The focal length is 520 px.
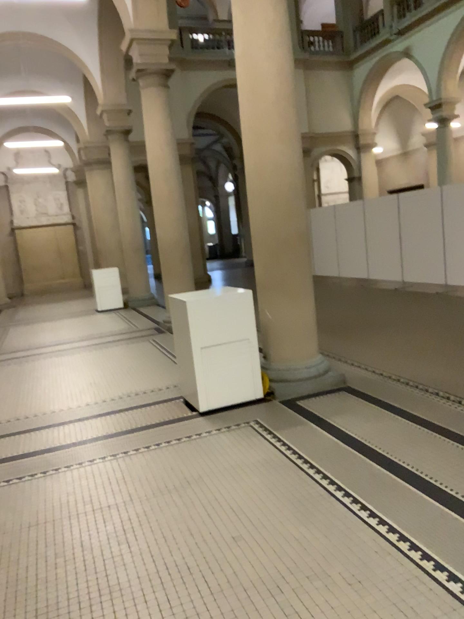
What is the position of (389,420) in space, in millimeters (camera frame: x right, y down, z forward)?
(1157, 837, 3832)

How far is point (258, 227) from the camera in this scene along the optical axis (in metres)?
4.60

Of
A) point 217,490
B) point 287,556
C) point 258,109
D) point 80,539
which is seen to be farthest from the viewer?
point 258,109

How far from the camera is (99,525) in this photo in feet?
9.28

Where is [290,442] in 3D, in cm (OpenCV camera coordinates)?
(40, 94, 361)

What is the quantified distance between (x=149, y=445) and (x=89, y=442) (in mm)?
528

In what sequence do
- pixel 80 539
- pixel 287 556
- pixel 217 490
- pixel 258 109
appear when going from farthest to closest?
pixel 258 109, pixel 217 490, pixel 80 539, pixel 287 556

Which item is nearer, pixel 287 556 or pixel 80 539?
pixel 287 556

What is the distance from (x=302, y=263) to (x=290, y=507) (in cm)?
246

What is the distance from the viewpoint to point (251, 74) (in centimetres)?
441

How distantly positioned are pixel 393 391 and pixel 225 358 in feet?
4.79

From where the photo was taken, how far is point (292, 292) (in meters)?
4.68

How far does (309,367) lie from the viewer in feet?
15.7

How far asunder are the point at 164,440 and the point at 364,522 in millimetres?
1801

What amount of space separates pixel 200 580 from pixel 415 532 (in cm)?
103

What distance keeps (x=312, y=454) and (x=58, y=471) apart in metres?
1.75

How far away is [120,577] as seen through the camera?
235 cm

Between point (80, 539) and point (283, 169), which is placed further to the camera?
point (283, 169)

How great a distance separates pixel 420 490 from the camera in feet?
9.12

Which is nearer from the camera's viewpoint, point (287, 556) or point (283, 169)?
point (287, 556)

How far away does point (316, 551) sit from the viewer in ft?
7.81

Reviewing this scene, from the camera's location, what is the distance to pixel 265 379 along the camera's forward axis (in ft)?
15.5

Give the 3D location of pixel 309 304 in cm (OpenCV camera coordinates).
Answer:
(71, -3, 480)
